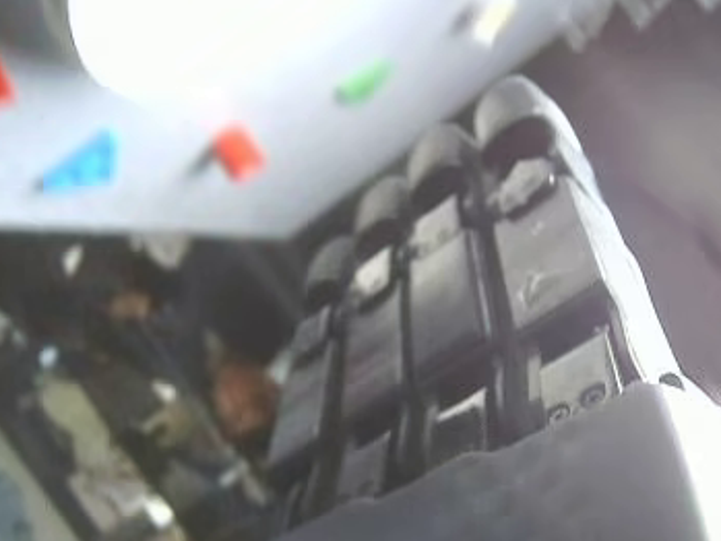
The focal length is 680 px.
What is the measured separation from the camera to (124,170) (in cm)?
46.8

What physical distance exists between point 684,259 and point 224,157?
2.252ft

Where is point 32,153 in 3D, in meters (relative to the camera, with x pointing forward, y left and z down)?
(0.380, 0.177, -0.062)

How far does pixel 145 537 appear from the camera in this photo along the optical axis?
95.85 inches

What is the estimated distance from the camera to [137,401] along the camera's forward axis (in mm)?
2405

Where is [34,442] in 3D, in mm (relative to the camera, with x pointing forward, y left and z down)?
(2298, 1139, 597)

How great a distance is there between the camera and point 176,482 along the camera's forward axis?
2.415m

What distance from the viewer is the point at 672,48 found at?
3.006ft

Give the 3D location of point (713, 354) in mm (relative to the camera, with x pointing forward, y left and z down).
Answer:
(942, -490, 116)

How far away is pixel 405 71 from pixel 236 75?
25.8 cm

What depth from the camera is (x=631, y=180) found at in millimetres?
958

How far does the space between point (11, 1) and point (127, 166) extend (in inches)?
7.60

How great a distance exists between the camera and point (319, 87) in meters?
0.566

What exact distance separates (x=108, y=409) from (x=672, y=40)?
2.125 m

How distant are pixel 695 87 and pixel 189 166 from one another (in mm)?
685

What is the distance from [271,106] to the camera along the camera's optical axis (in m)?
0.541

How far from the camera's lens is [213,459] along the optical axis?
243.6 centimetres
